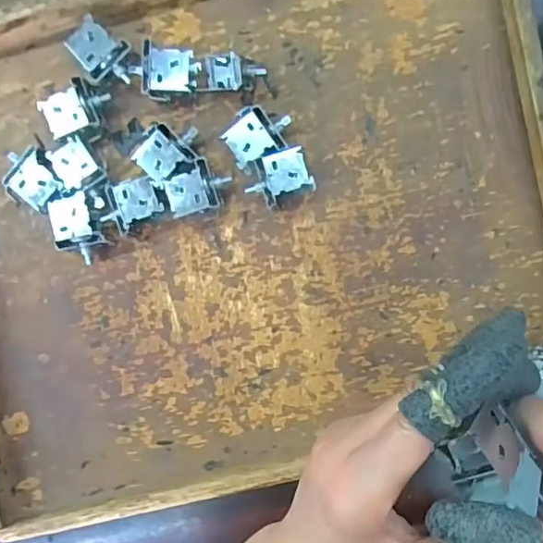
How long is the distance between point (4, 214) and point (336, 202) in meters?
0.273

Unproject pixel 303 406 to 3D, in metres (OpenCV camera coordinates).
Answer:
(0.027, 0.112, 0.438)

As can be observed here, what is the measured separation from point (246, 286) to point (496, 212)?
20.7cm

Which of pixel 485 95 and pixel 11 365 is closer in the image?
pixel 485 95

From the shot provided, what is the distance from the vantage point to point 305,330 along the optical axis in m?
0.444

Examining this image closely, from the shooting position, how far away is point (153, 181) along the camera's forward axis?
1.483 ft

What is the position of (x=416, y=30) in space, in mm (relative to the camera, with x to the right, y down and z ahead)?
(113, -180, 437)

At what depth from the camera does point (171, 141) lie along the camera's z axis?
45.4 centimetres

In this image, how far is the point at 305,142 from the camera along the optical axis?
452mm

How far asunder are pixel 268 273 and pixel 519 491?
0.940 ft

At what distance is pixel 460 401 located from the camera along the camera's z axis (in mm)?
196

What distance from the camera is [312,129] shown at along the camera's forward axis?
17.77 inches

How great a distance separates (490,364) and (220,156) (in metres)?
0.320

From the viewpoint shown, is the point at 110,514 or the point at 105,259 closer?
the point at 110,514

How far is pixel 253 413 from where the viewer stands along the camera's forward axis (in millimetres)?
446

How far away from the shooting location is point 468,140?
0.426 m

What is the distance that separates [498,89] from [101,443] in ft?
1.404

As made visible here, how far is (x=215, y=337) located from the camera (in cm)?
45.8

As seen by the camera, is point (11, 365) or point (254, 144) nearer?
point (254, 144)

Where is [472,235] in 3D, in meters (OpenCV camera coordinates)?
(0.159, -0.028, 0.422)

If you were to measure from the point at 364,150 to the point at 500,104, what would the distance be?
0.357 ft
